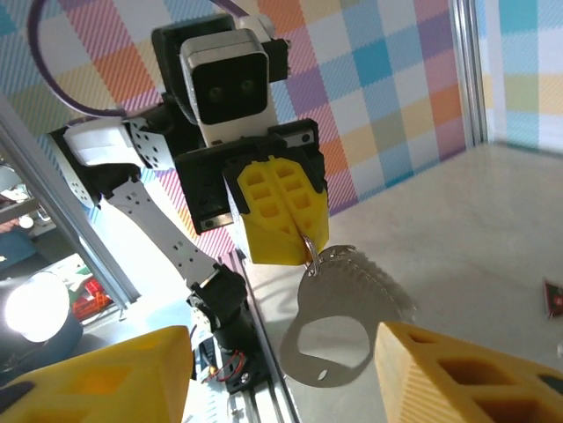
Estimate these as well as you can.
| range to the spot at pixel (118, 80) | 0.691 meters |
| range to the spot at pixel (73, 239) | 0.754 meters |
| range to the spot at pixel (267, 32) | 0.194 meters |
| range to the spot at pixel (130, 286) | 0.850 meters |
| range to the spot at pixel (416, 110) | 0.884 meters |
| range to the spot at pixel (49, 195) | 0.712 meters |
